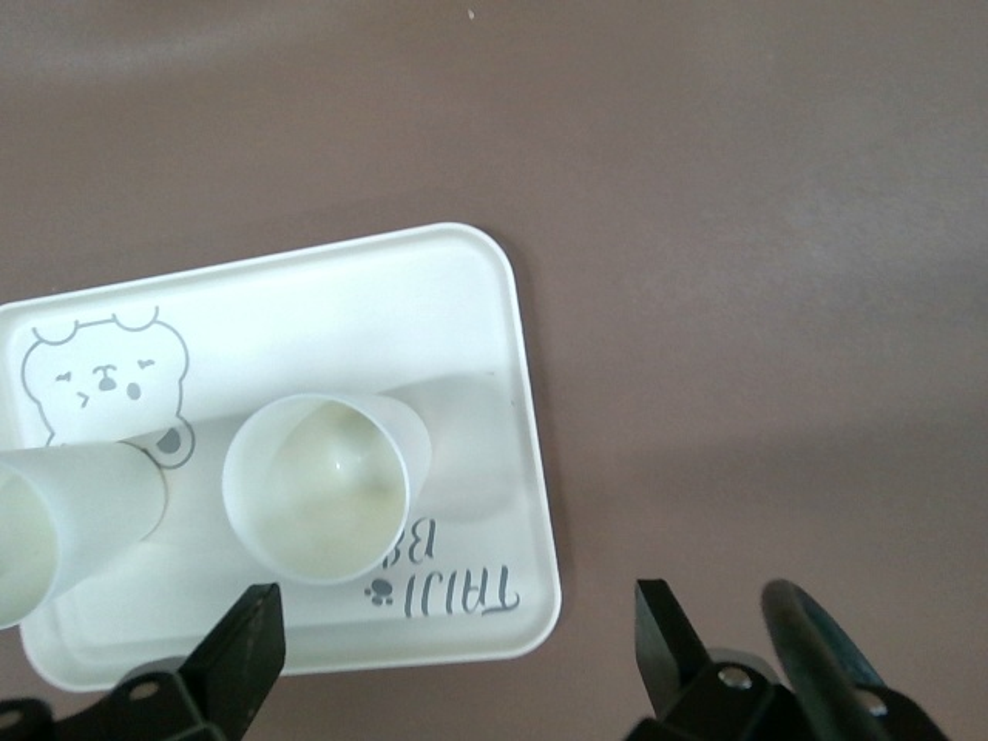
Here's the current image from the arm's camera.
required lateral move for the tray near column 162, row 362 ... left
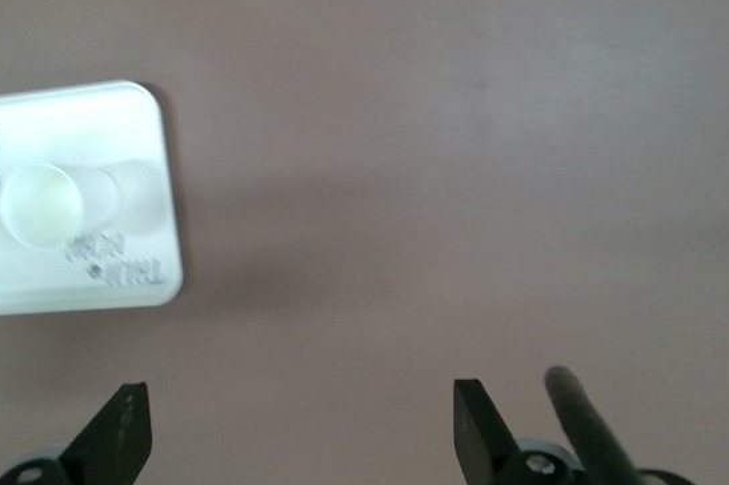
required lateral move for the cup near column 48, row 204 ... left
